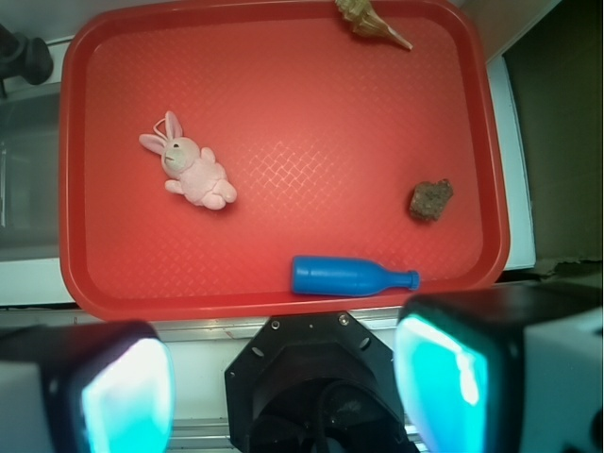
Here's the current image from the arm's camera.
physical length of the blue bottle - 112 mm
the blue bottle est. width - 31 mm
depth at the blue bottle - 261 mm
